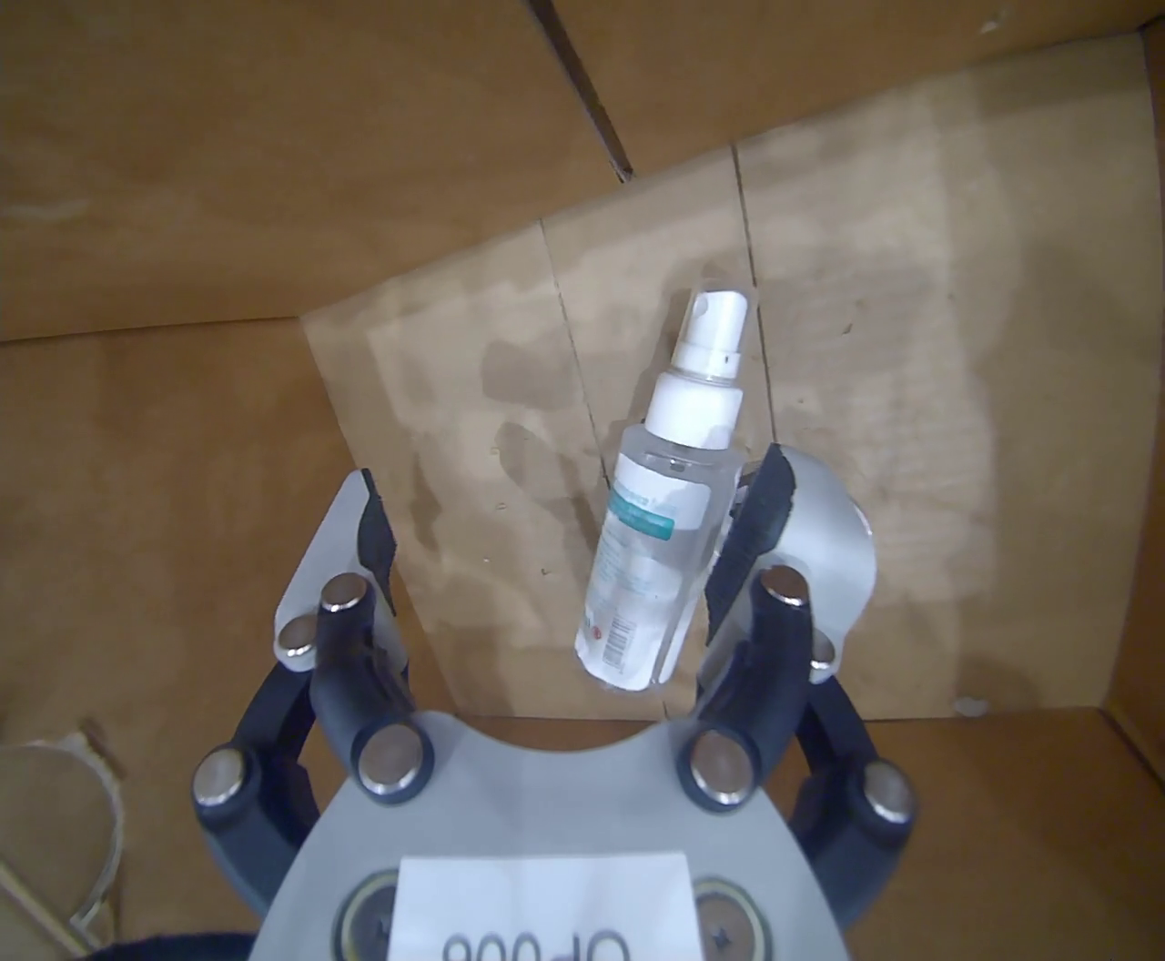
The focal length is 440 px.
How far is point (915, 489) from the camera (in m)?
0.137
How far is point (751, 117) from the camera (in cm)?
10.6
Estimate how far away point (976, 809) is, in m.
0.128
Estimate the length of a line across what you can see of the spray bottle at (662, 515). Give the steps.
True size ≈ 12.3 cm
Edge pixels: (612, 686), (730, 290)
Size in the image = √((730 − 612)² + (686 − 290)²) = 413 px
